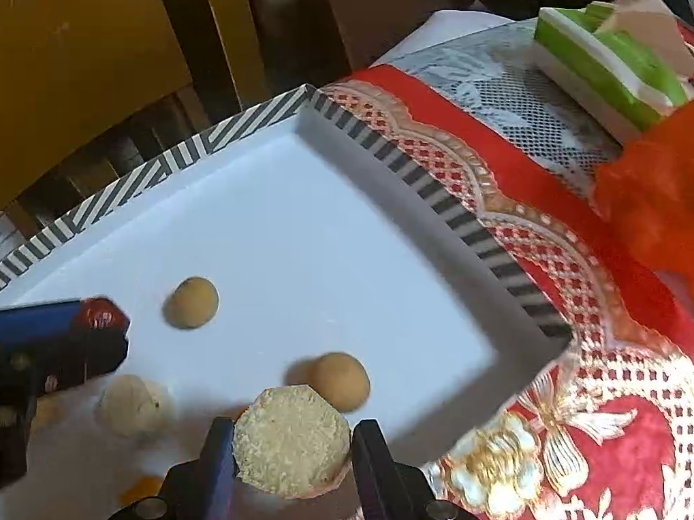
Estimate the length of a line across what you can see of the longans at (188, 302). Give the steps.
Real size: about 2.4 cm
Endpoints: (174, 289), (209, 321)
Size in the image = sqrt((209 - 174)^2 + (321 - 289)^2) = 47 px
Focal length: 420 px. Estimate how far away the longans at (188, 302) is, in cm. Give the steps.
Depth = focal length * real size / size in the image = 420 * 2.4 / 47 = 21.4 cm
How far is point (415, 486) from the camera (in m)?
0.086
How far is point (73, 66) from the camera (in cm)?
44.5
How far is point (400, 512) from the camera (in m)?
0.077
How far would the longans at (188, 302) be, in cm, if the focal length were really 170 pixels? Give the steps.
Depth = focal length * real size / size in the image = 170 * 2.4 / 47 = 8.7 cm
